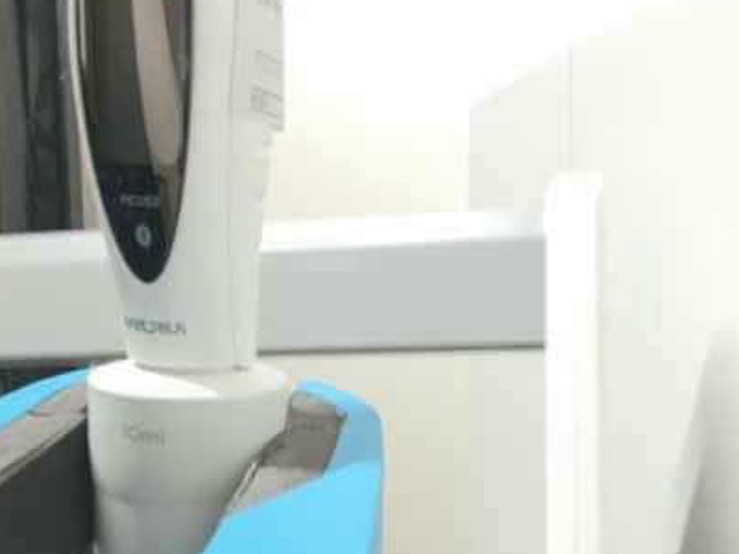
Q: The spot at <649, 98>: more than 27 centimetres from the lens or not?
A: yes
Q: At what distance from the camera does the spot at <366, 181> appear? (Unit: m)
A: About 1.093 metres from the camera.
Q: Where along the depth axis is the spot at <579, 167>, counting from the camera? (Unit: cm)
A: Its depth is about 40.4 centimetres.
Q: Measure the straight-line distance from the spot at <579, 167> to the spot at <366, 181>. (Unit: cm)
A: Straight line: 70.1 centimetres.
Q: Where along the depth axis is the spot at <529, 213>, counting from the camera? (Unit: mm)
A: That's 289 millimetres.
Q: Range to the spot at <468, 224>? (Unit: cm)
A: Looks like 29.4 centimetres.
